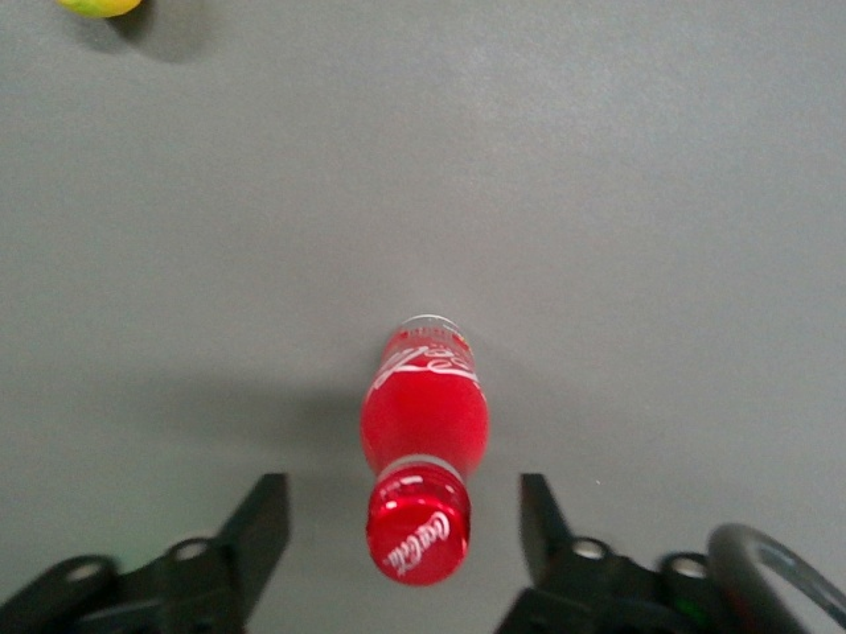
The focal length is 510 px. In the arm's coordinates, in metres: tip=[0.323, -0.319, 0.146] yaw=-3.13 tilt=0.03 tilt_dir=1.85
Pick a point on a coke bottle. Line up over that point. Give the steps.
Coke bottle: pixel (424, 410)
Where the gripper would land: (397, 492)
Offset right in the picture ≈ 0.008 m
Offset up in the picture ≈ 0.018 m
Picture right, in the arm's axes = (cos(yaw), sin(yaw)) = (cos(-3.13), sin(-3.13)) = (-1.000, -0.012)
Picture up, in the arm's axes = (-sin(yaw), cos(yaw)) = (0.012, -1.000)
Move = offset right * picture right + offset up * picture up = 0.008 * (-1.000, -0.012) + 0.018 * (0.012, -1.000) = (-0.008, -0.018) m
Target = tip + move = (0.323, -0.319) + (-0.008, -0.018) = (0.315, -0.337) m
Distance to move = sqrt((-0.008)^2 + (-0.018)^2) = 0.01970 m
Lined up already (within 0.02 m)? 0.01970 < 0.02, so yes
